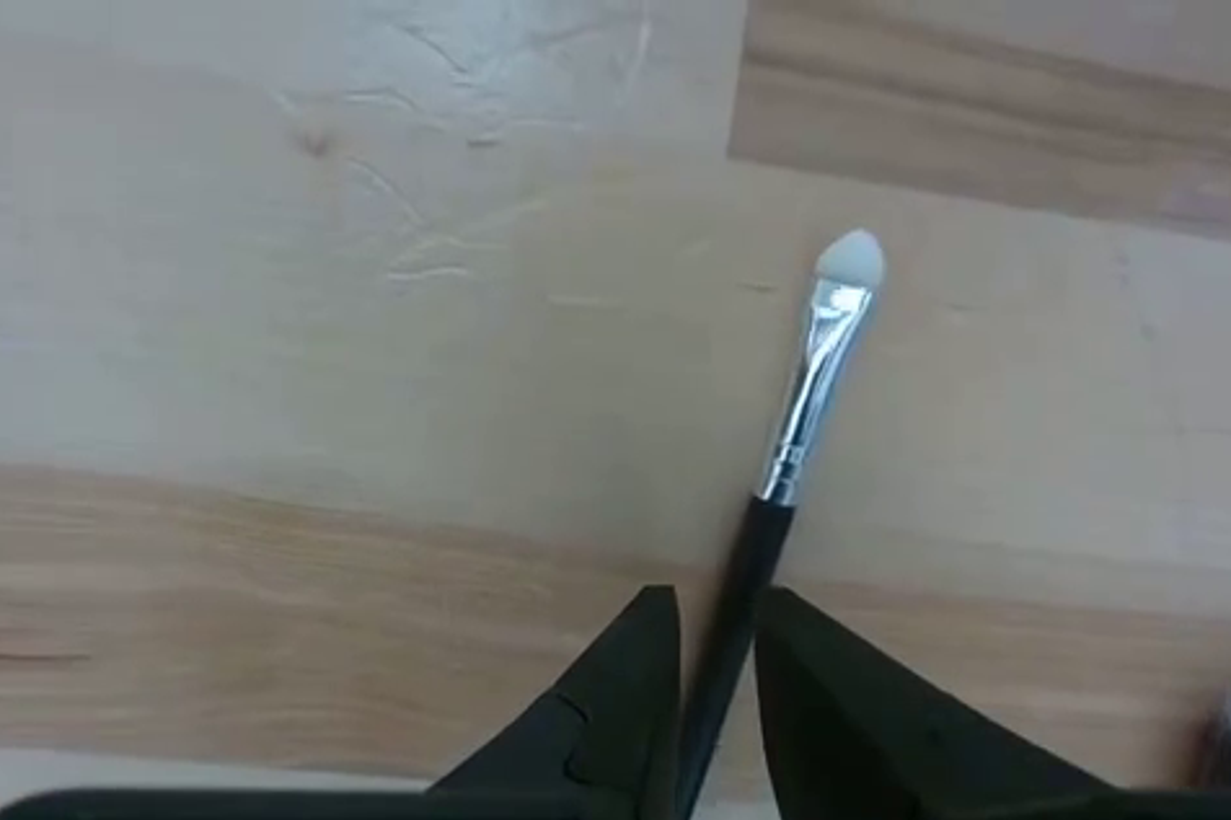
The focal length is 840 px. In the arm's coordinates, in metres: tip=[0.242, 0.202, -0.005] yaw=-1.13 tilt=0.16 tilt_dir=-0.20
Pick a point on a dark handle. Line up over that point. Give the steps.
Dark handle: pixel (764, 531)
Where the gripper would land: (703, 584)
Offset right in the picture: about 0.008 m
Offset up in the picture: about 0.008 m
Picture right, in the arm's axes = (cos(yaw), sin(yaw)) = (cos(-1.13), sin(-1.13)) = (0.427, -0.904)
Picture up, in the arm's axes = (-sin(yaw), cos(yaw)) = (0.904, 0.427)
Move = offset right * picture right + offset up * picture up = 0.008 * (0.427, -0.904) + 0.008 * (0.904, 0.427) = (0.011, -0.004) m
Goal = tip + move = (0.242, 0.202) + (0.011, -0.004) = (0.253, 0.198) m
Length of the move = sqrt(0.011^2 + (-0.004)^2) = 0.012 m
Lined up before the move (within 0.02 m)? 0.012 < 0.02, so yes
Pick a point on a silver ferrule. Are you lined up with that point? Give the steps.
Silver ferrule: pixel (836, 309)
Where the gripper would land: (703, 584)
Offset right in the picture: about 0.017 m
Offset up in the picture: about 0.039 m
Picture right, in the arm's axes = (cos(yaw), sin(yaw)) = (cos(-1.13), sin(-1.13)) = (0.427, -0.904)
Picture up, in the arm's axes = (-sin(yaw), cos(yaw)) = (0.904, 0.427)
Move = offset right * picture right + offset up * picture up = 0.017 * (0.427, -0.904) + 0.039 * (0.904, 0.427) = (0.043, 0.001) m
Goal = tip + move = (0.242, 0.202) + (0.043, 0.001) = (0.285, 0.203) m
Length of the move = sqrt(0.043^2 + 0.001^2) = 0.043 m
Lined up (within 0.02 m)? 0.043 >= 0.02, so no
